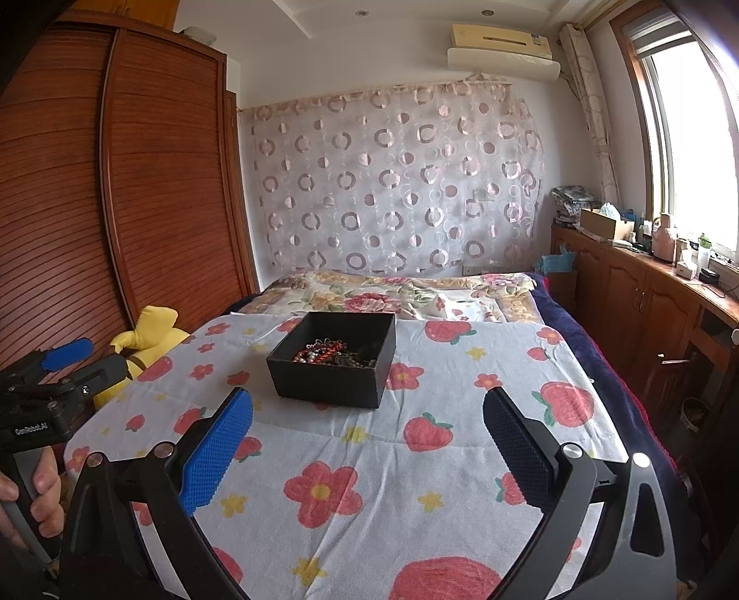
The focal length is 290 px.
Give me the range from the camera to the spot at (x=350, y=328). 0.398 m
Depth comparison between the spot at (x=425, y=283) and the yellow plush toy located at (x=148, y=332): which is farther? The spot at (x=425, y=283)
Ranking the spot at (x=277, y=270) and the spot at (x=508, y=326) by distance from the camera, which comes out farther? The spot at (x=277, y=270)
Find the real distance, not the image one, between the spot at (x=425, y=283) and the yellow plush toy located at (x=148, y=332). 1.203 m
In this photo, does the spot at (x=443, y=260) lie less than 4 m from the point the shot was taken from? Return a boolean. True
distance from camera to the spot at (x=263, y=506)? 0.188 m
Looking at this photo, what's the depth of the spot at (x=414, y=242)? 2.087 m
